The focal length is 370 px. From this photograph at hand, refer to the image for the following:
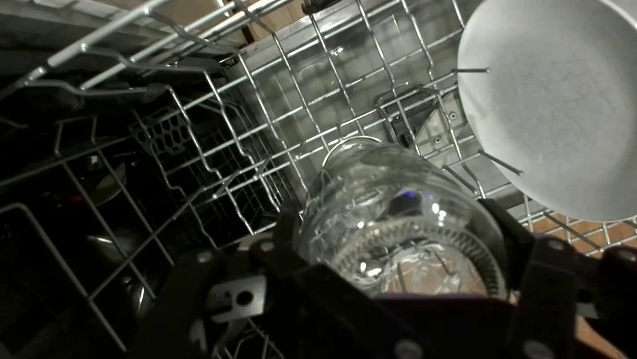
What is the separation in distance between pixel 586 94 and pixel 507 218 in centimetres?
18.2

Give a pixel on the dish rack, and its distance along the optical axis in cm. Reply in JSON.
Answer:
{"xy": [82, 48], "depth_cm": 19.5}

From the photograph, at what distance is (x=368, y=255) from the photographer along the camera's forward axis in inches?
5.81

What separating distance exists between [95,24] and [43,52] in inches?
1.98

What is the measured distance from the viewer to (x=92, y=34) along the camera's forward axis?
19.5cm

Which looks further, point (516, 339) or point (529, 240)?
point (529, 240)

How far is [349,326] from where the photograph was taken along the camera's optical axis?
77 millimetres

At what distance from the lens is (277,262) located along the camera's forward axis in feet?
0.358

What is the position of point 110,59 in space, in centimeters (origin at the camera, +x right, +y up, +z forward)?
(-13.4, 7.7, 23.2)

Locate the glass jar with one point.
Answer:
(398,209)

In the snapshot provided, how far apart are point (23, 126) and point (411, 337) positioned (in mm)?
284

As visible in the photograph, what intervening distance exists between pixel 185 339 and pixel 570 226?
1.508 ft

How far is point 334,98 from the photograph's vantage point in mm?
387

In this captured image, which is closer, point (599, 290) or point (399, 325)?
point (399, 325)

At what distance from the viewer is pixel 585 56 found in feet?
0.800

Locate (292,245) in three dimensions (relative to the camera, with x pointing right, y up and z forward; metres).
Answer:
(-0.010, -0.022, 0.127)

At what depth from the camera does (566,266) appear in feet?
0.348

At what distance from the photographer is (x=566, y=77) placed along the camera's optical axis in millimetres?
266

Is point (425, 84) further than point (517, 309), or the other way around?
point (425, 84)
